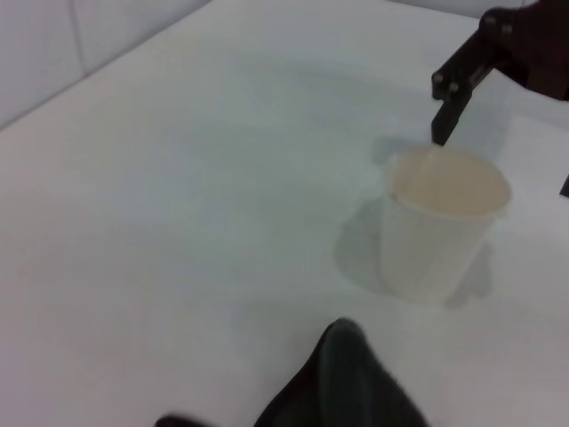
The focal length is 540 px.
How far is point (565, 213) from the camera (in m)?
0.427
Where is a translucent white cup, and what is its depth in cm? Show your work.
Pixel: (447, 195)
Edge pixels: (440, 301), (449, 147)
Apparent size = sqrt((449 - 440)^2 + (301 - 147)^2) = 154 px
Actual size ≈ 9.9 cm
Depth = focal length * actual size / apparent size = 540 * 9.9 / 154 = 34.7 cm
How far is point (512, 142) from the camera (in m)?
0.502
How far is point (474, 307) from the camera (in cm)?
35.0
